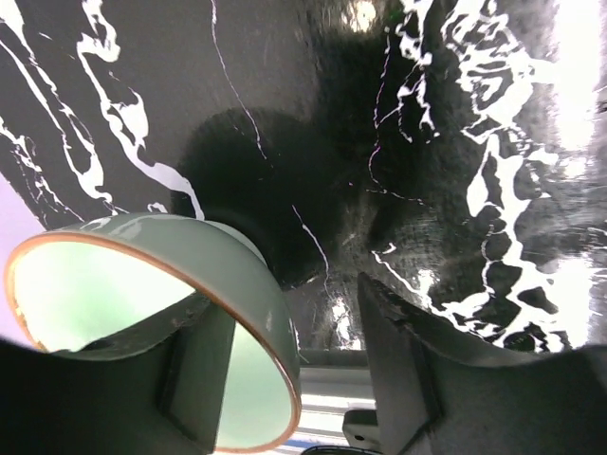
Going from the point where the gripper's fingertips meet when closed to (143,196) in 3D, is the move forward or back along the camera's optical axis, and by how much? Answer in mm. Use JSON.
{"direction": "forward", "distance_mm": 28}

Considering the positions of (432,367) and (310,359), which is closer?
(432,367)

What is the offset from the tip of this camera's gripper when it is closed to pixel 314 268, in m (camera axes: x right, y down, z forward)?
(0.006, -0.002, 0.023)

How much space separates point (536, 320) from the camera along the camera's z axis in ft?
0.502

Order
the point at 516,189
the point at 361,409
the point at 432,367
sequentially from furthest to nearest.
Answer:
the point at 361,409 → the point at 516,189 → the point at 432,367

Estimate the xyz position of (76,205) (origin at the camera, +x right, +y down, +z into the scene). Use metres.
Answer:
(-0.122, -0.014, 0.195)

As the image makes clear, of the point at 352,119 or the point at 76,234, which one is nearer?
the point at 76,234

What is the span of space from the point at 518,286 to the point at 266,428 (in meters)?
0.115

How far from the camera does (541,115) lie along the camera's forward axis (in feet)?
0.361

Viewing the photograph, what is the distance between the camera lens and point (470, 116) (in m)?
0.116

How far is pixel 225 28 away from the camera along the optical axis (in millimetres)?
122

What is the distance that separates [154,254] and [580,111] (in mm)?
130

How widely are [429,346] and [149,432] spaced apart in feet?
0.184

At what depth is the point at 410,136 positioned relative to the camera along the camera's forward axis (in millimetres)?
125

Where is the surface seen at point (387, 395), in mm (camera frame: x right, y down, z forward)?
(24, 47, 105)

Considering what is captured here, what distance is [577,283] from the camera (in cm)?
13.8

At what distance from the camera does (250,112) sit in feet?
0.449

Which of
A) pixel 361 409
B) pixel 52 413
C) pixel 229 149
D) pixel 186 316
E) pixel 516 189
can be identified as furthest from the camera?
pixel 361 409

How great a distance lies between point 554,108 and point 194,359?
0.122 m

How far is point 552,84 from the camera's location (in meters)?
0.105

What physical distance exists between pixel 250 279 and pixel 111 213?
0.360 feet

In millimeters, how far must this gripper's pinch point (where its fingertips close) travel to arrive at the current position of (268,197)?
37

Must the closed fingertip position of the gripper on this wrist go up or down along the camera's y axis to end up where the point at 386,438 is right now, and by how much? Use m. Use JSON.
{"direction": "down", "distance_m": 0.041}

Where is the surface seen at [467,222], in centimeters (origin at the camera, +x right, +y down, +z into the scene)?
(6.0, -0.3, 13.7)

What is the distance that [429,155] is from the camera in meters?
0.127

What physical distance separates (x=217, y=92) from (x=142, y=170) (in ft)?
0.189

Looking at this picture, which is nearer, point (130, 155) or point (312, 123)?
point (312, 123)
